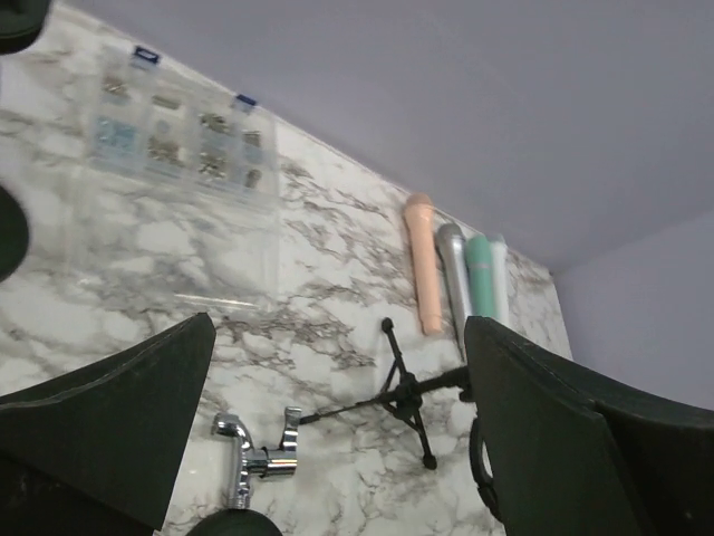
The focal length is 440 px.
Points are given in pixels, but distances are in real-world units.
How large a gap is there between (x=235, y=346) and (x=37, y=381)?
16.9 cm

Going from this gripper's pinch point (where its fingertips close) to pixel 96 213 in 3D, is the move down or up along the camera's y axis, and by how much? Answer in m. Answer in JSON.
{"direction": "up", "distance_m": 0.076}

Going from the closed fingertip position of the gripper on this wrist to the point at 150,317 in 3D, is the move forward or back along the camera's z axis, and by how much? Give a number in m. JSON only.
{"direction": "forward", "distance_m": 0.258}

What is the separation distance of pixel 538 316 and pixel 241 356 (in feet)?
2.177

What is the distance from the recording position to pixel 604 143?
68.7 centimetres

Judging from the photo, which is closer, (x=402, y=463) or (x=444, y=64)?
(x=402, y=463)

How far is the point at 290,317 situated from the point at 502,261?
467mm

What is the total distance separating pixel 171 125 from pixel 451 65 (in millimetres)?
359

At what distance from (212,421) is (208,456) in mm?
30

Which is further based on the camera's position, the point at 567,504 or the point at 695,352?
the point at 695,352

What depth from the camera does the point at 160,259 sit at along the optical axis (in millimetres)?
436

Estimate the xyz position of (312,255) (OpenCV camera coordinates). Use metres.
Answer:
(-0.061, -0.024, 0.568)

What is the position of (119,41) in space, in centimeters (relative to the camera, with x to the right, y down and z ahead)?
(-28.4, -27.4, 51.1)

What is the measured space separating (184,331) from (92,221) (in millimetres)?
351

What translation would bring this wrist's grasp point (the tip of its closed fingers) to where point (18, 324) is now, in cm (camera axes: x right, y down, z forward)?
(-26.3, 2.1, 19.2)

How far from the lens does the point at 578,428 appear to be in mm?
73

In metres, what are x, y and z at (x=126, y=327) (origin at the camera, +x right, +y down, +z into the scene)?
(-0.210, 0.049, 0.391)

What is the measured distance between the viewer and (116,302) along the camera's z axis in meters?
0.394

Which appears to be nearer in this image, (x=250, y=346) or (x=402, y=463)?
(x=250, y=346)

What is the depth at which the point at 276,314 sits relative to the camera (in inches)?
19.58

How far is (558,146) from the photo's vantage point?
2.278ft

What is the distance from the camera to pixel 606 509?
0.067 meters

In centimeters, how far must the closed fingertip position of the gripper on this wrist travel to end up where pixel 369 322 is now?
44.0

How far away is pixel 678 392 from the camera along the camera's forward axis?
791 millimetres

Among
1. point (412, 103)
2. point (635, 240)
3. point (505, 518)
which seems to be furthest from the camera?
point (635, 240)

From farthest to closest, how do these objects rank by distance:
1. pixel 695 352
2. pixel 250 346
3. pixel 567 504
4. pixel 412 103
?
pixel 695 352
pixel 412 103
pixel 250 346
pixel 567 504

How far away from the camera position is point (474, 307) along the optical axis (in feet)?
2.400
